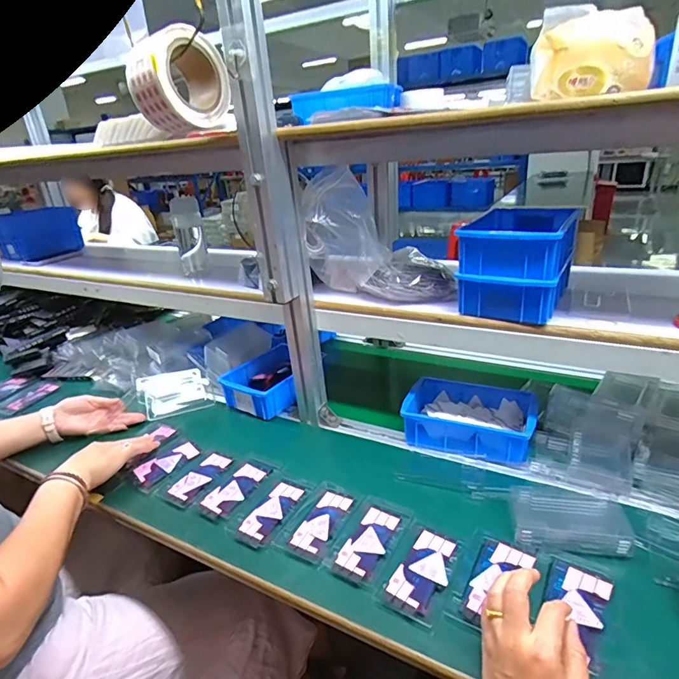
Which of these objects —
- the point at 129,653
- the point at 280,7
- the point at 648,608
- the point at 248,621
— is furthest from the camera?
the point at 280,7

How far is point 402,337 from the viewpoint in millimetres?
716

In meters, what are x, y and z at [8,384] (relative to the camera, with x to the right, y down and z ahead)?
(-0.776, 0.107, 1.049)

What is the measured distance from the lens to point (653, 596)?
19.06 inches

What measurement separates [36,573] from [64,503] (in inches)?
4.18

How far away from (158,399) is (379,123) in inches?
27.34

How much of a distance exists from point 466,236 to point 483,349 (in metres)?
0.179

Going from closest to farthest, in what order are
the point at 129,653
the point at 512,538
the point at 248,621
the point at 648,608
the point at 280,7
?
the point at 648,608 → the point at 512,538 → the point at 129,653 → the point at 248,621 → the point at 280,7

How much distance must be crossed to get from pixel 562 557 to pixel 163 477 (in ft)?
1.907

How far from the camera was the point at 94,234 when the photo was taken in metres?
2.032

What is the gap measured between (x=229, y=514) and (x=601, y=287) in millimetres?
663

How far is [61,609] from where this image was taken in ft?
2.200

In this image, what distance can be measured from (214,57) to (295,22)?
0.579m

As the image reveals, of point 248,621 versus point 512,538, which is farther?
point 248,621

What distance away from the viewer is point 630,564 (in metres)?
0.517

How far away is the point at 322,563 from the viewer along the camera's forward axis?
1.800 ft

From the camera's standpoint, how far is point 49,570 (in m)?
0.528

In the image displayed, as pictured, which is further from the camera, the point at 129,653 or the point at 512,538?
the point at 129,653

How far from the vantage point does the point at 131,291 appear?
0.990m

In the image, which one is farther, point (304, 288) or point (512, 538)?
point (304, 288)

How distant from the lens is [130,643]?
2.140ft

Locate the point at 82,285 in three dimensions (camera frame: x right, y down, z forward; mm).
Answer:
(-617, -129, 1074)

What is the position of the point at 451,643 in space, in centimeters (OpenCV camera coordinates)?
(11.4, 31.2, 45.9)
